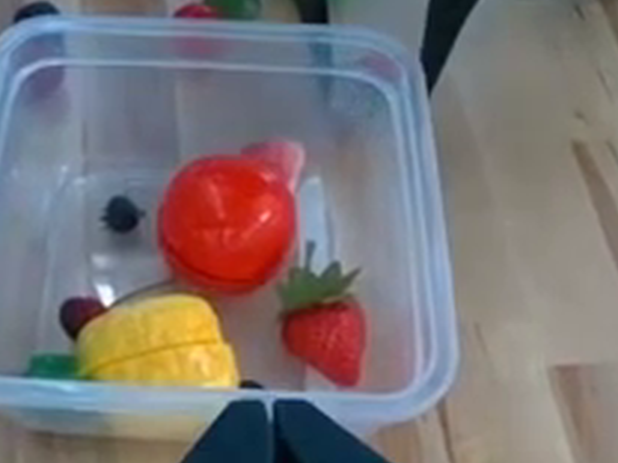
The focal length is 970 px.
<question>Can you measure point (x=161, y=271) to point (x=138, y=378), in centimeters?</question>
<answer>7.8</answer>
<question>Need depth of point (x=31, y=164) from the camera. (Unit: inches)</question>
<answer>15.4</answer>
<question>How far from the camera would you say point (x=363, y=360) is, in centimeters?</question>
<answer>37.7</answer>
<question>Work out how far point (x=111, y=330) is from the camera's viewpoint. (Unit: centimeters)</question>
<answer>32.8</answer>
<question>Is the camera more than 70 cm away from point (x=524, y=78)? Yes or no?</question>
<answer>no</answer>
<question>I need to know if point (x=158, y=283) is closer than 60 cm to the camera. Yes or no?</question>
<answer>yes</answer>
